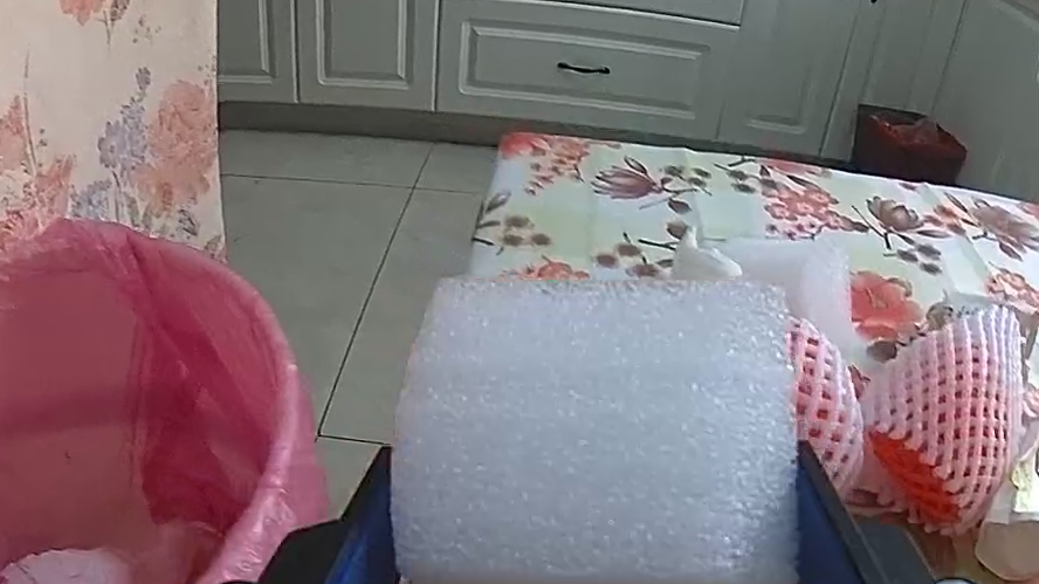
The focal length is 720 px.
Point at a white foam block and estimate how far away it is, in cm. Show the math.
Position in the image: (596, 444)
Opposite edges: (392, 464), (794, 469)
Span in pixels = √((794 − 392)² + (469 − 464)²) = 402 px
Actual span ≈ 5.9 cm
Depth = focal length × actual span / span in pixels = 720 × 5.9 / 402 = 10.6 cm
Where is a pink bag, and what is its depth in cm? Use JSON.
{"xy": [95, 386], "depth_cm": 30.8}
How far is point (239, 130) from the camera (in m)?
1.824
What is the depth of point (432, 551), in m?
0.092
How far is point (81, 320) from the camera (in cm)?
28.4
